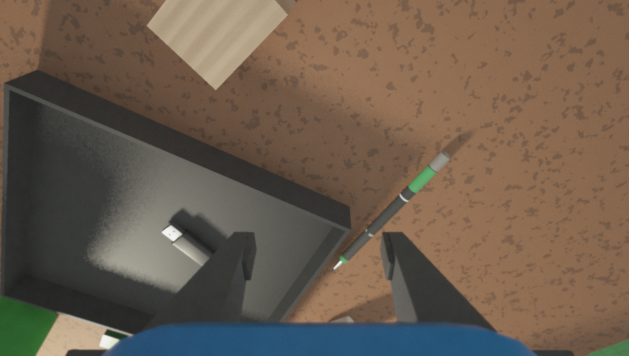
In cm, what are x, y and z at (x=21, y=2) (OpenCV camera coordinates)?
(-16.9, -10.1, 20.5)

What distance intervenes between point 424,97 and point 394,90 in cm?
2.0

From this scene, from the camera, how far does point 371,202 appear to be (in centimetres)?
27.0

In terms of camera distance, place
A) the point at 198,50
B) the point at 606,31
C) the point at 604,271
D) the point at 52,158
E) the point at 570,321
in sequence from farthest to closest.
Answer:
1. the point at 570,321
2. the point at 604,271
3. the point at 52,158
4. the point at 606,31
5. the point at 198,50

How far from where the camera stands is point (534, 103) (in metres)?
0.223

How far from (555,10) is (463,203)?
5.28 inches

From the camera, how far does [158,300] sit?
33.9 centimetres

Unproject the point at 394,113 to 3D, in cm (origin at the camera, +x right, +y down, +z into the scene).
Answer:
(5.2, -4.2, 23.1)

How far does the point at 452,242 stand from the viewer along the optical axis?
288 mm

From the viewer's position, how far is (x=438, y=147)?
24.3 cm

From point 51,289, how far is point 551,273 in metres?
0.444

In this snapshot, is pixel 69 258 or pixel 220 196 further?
pixel 69 258

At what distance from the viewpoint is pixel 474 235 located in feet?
0.928

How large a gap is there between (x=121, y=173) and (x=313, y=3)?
18.2 centimetres

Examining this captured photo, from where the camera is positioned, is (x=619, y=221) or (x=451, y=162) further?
(x=619, y=221)

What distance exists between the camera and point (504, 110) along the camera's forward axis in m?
0.227

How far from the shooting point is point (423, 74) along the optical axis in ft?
0.711

